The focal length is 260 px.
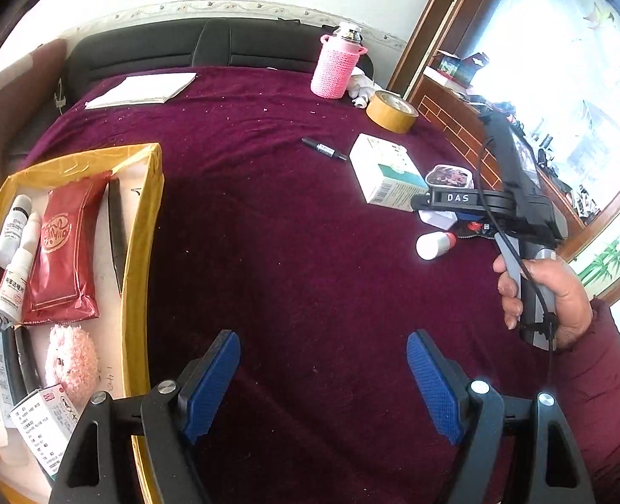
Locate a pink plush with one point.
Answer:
(72, 361)

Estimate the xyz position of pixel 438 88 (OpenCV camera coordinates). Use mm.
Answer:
(668, -887, 1065)

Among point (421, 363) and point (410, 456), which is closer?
point (421, 363)

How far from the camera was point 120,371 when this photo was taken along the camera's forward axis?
0.126m

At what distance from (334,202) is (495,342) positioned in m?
0.246

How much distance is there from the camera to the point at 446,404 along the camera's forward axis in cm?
6.4

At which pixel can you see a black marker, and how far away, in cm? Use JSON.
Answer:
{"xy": [324, 149], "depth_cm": 33.7}

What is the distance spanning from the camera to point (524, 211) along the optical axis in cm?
15.8

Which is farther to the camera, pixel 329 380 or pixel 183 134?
pixel 183 134

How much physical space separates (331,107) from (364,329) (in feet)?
1.459

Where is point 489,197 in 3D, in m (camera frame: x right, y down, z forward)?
(0.155, -0.050, 0.183)

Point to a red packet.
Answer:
[65,247]

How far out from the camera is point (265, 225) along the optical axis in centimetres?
23.8

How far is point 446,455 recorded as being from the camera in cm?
14.2

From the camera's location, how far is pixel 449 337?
216 millimetres

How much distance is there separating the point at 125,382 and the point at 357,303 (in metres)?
0.182

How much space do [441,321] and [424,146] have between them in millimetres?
413

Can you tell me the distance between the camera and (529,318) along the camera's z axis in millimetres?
169

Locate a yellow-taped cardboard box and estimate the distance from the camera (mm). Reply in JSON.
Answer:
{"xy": [143, 234], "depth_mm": 166}

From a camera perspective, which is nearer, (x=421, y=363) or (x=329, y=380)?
(x=421, y=363)

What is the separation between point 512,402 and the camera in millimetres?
55
